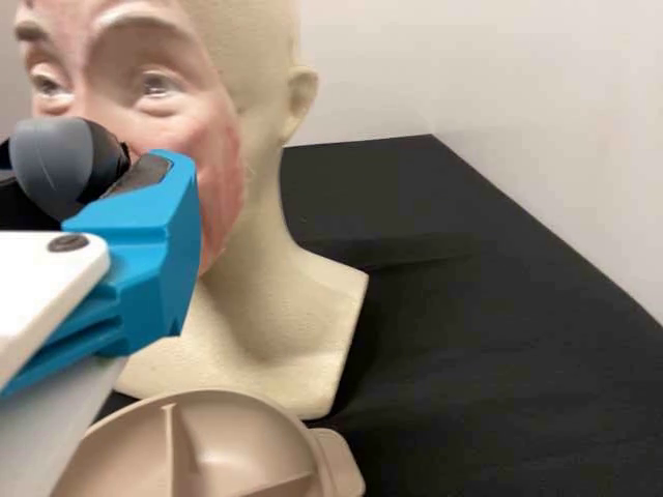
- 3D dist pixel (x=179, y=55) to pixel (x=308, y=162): 25.4 in
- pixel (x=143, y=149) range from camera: 8.3 in
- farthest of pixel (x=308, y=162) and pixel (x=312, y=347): pixel (x=308, y=162)
